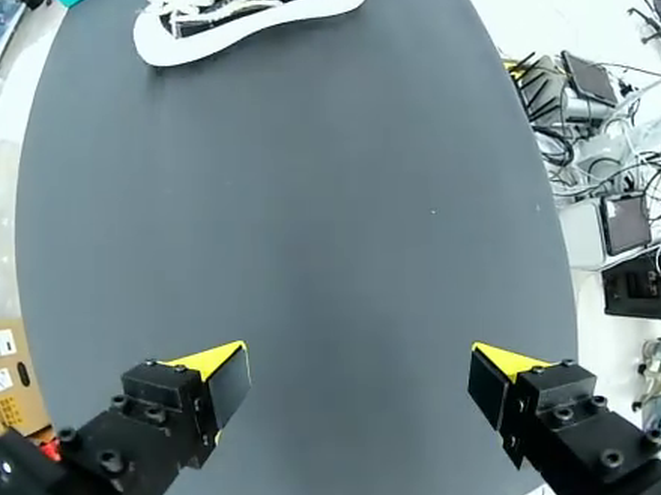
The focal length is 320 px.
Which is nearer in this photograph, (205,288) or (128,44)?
(205,288)

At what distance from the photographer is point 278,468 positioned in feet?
0.863

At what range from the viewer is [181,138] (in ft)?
0.949

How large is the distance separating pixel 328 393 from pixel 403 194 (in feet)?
0.646

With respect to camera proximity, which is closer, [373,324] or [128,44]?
[373,324]

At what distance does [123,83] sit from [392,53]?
1.084ft

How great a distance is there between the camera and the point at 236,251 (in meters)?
0.280

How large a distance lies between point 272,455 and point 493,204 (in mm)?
334

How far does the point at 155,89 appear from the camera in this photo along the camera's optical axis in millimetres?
295

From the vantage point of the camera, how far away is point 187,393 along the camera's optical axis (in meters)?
0.066

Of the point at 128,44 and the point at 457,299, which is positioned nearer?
the point at 457,299

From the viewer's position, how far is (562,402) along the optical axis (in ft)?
0.195

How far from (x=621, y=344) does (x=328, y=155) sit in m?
1.742

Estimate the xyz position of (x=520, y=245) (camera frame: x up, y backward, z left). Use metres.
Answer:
(0.001, -0.280, -0.191)

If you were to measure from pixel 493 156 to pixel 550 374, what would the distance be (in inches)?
10.82

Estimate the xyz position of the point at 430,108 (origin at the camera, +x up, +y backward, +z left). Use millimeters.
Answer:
(142, -290, -100)

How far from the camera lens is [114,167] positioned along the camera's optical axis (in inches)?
11.36

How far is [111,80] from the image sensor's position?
299 millimetres

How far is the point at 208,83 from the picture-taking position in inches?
11.58

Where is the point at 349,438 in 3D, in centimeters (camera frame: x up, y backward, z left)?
(-18.5, -26.6, -1.4)

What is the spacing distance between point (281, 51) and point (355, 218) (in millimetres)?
203
